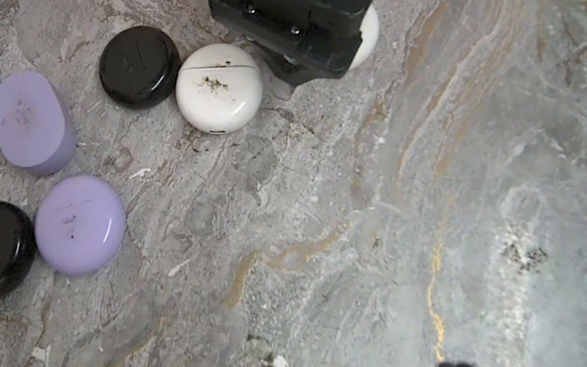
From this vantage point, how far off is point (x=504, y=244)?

26.5cm

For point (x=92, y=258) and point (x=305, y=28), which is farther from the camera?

Point (x=92, y=258)

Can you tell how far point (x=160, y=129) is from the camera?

27.6cm

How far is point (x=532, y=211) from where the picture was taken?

26.8cm

